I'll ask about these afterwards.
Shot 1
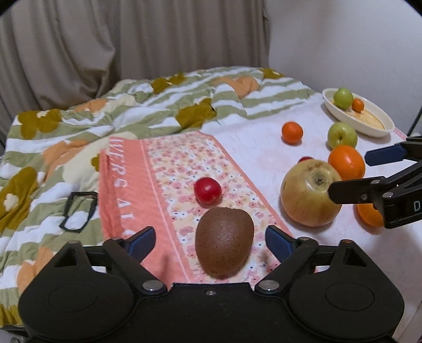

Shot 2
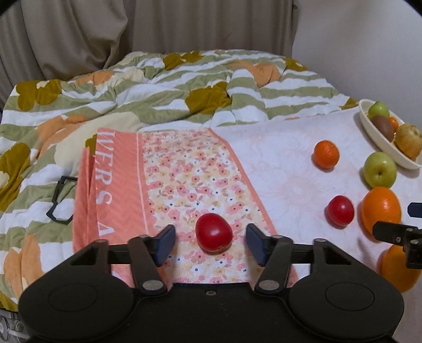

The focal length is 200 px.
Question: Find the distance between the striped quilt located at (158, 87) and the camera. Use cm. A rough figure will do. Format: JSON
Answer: {"estimate_cm": 65}

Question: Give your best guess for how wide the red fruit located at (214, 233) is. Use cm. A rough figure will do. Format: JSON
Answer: {"estimate_cm": 3}

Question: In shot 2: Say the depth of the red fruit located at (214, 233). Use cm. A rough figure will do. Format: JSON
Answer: {"estimate_cm": 16}

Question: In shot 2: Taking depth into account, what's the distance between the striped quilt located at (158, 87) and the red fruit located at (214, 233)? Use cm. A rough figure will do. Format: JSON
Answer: {"estimate_cm": 66}

